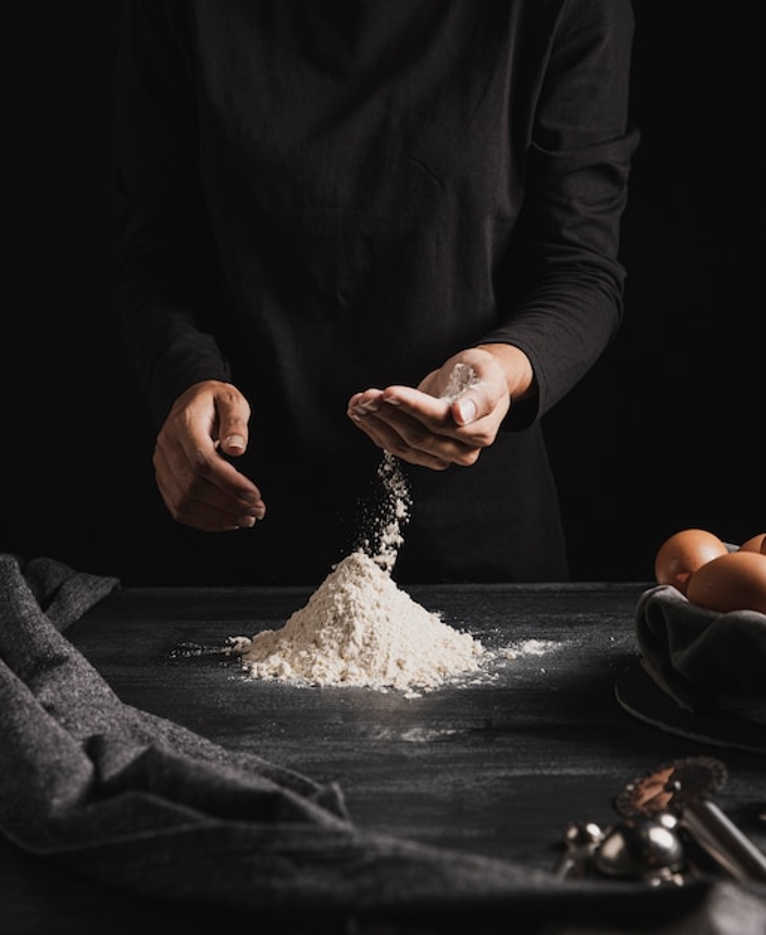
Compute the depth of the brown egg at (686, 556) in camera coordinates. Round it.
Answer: 1.5 m
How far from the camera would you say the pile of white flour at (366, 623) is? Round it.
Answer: 1.6 m
